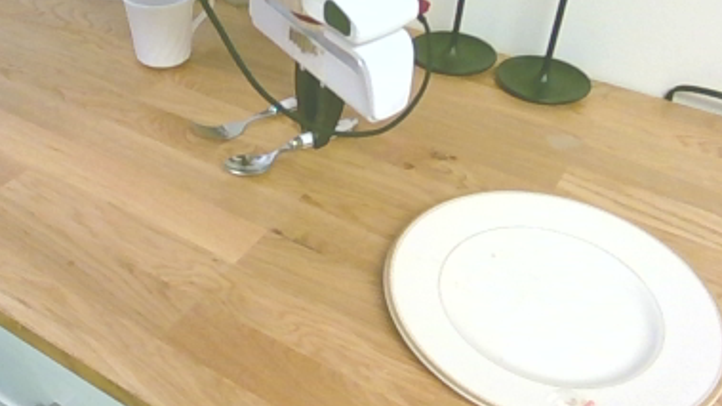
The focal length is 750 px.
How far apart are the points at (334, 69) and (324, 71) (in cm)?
1.6
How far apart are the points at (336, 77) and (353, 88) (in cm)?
2.4
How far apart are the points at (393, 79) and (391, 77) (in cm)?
0.3
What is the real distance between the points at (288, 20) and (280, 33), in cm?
2.4
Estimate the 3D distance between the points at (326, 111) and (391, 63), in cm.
12.0
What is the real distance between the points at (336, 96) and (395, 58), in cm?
10.7
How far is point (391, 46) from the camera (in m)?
0.597
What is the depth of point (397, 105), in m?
0.629
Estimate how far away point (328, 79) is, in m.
0.664
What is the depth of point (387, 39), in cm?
59.8
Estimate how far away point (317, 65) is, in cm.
67.1
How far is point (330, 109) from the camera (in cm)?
71.0
